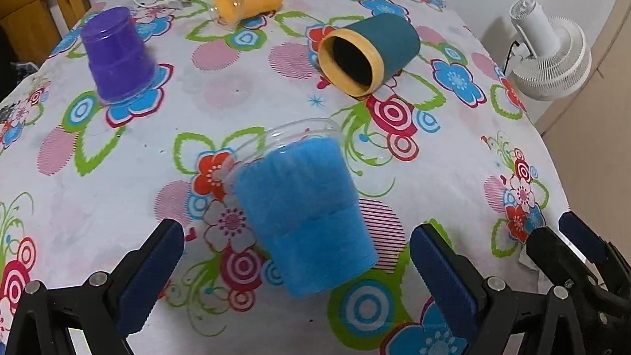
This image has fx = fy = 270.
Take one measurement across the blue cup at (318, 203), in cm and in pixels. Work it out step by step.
Physical size ≈ 5.8 cm
Edges: (250, 224), (356, 192)
Size in the image = sqrt((356 - 250)^2 + (224 - 192)^2) = 111 px
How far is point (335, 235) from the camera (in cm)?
12.3
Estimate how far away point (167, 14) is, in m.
0.34
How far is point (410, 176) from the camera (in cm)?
20.8
